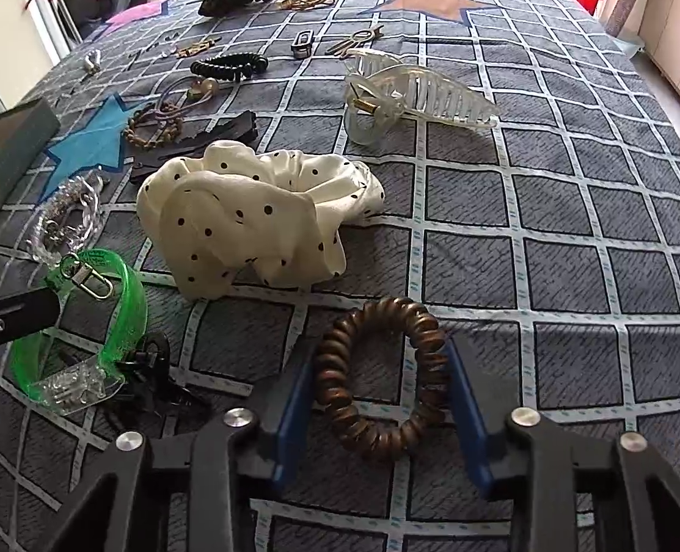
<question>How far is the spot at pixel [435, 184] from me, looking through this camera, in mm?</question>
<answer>168mm</answer>
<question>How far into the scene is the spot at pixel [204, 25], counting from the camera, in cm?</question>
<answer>32.9cm</answer>
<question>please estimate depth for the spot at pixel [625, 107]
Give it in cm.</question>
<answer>19.5cm</answer>
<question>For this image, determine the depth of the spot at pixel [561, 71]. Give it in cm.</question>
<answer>21.6cm</answer>
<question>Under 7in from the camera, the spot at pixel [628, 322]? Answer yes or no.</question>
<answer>yes</answer>
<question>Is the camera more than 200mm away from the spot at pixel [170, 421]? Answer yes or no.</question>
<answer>no</answer>
